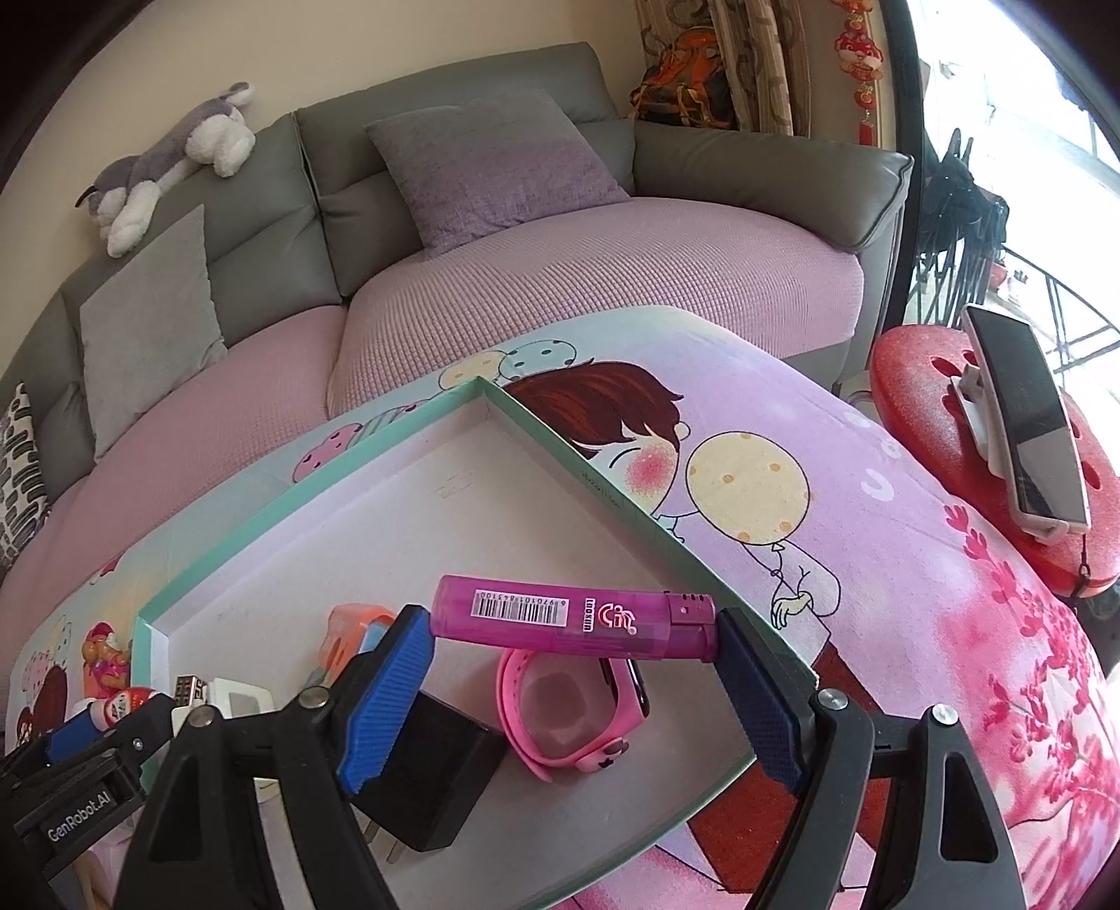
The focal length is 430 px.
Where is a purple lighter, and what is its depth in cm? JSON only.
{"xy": [484, 611], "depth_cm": 11.3}
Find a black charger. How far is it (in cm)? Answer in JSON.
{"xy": [445, 757], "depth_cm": 10.9}
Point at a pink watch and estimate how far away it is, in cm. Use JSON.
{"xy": [631, 705], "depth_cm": 12.0}
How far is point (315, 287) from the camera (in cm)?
69.1
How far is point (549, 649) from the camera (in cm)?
11.0
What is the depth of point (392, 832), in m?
0.095
